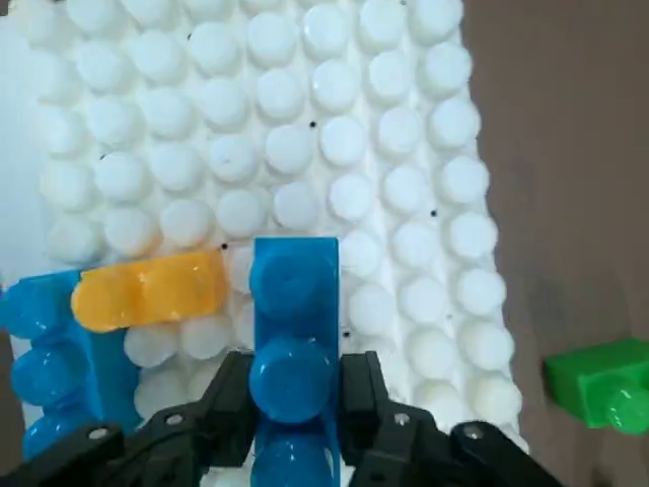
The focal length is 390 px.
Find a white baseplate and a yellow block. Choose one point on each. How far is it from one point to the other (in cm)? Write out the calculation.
White baseplate: pixel (406, 202), depth ~ 21.9 cm
Yellow block: pixel (153, 291), depth ~ 17.7 cm
Gap in the image plane ~ 13.1 cm
Depth gap = 21.9 - 17.7 = 4.2 cm
Straight-line distance = sqrt(gap in the image plane**2 + depth gap**2) = sqrt(13.1**2 + 4.2**2) = 13.8 cm
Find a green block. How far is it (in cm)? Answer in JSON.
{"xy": [600, 385], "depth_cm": 21.8}
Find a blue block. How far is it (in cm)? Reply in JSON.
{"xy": [295, 326], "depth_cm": 12.7}
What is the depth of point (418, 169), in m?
0.22
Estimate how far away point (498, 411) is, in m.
0.22
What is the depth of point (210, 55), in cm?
21.5
